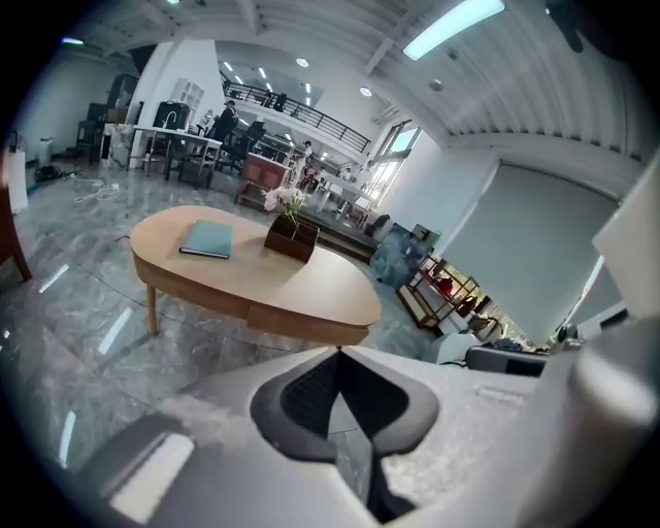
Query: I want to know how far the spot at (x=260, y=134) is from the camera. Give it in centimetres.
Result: 224.9
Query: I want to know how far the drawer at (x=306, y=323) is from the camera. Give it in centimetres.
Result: 43.1
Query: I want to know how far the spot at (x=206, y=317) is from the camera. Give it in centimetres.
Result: 62.8
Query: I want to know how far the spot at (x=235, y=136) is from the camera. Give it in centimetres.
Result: 207.6
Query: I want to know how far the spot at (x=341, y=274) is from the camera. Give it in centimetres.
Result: 69.9
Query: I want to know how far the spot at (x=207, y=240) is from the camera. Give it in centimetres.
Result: 41.7
